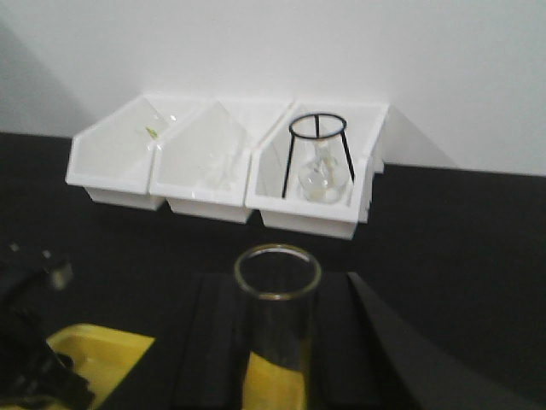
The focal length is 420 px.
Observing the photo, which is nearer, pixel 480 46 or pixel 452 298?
pixel 452 298

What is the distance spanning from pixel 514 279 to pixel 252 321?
488mm

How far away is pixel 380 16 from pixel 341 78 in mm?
106

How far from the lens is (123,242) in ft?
2.06

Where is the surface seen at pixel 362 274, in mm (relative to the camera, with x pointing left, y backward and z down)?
(-109, -517, 101)

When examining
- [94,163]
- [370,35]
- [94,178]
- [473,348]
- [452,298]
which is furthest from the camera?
[94,163]

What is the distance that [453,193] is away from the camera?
63.2cm

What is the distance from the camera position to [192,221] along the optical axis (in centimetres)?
64.8

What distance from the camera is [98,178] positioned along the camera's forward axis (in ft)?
2.18

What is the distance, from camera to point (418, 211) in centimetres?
60.5

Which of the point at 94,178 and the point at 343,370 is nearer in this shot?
the point at 343,370

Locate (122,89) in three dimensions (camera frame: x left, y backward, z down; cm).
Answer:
(29.9, -84.1, -20.4)

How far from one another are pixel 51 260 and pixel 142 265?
0.801 feet

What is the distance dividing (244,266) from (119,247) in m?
0.56

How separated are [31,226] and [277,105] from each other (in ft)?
1.48

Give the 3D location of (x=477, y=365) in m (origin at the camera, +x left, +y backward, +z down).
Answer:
(-0.194, -0.406, 0.165)

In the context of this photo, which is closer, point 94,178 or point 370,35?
point 370,35

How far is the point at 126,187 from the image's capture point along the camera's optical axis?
25.20 inches

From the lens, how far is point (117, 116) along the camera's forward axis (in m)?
0.76

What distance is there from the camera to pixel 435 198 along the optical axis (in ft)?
2.06

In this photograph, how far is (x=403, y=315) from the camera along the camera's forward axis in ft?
1.51

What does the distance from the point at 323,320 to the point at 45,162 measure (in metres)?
0.93

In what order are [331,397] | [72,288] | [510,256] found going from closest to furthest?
[331,397] → [510,256] → [72,288]
